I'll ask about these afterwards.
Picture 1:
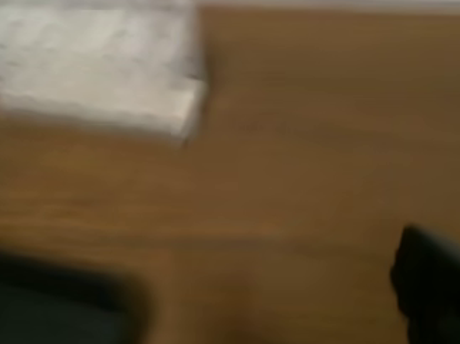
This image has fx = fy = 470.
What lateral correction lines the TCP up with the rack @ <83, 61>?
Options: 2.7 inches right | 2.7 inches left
2.7 inches left
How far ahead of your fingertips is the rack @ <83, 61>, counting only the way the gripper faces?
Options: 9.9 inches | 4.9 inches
9.9 inches
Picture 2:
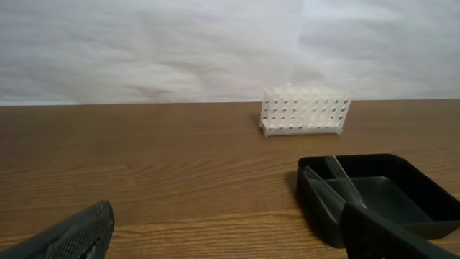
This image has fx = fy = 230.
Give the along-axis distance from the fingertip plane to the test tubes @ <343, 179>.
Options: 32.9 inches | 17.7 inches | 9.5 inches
9.5 inches
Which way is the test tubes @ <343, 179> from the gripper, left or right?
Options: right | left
right
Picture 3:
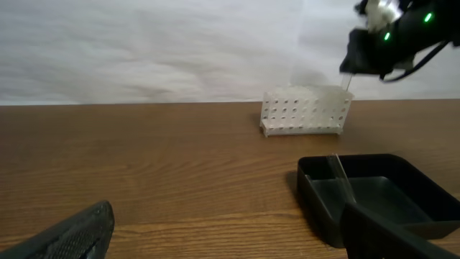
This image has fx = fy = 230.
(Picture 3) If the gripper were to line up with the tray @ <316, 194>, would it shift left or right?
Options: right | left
right
